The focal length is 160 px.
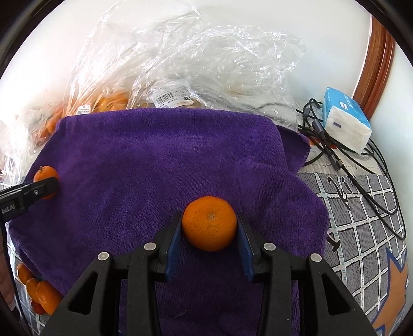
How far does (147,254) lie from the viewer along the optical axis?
68mm

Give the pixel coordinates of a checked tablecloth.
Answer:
[361,232]

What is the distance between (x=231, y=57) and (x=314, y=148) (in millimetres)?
178

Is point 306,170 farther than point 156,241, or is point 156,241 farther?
point 306,170

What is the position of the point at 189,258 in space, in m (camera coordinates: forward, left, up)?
(0.108, 0.015, -0.062)

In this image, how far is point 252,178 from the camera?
0.430 ft

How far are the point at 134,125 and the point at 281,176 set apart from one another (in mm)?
174

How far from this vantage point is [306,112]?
233mm

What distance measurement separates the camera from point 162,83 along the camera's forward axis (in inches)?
7.52

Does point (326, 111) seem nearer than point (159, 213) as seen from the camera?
No

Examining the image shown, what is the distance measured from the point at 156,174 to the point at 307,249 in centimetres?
14.7

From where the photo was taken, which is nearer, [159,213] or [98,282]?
[98,282]

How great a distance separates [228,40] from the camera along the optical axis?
15.7 cm

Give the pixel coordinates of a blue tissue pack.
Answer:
[346,124]

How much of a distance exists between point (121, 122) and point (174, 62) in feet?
0.403

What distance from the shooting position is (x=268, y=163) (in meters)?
0.132

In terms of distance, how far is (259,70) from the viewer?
19.7 cm

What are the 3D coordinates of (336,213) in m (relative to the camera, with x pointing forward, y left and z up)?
(0.126, -0.135, -0.040)

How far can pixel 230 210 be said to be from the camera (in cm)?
10.7
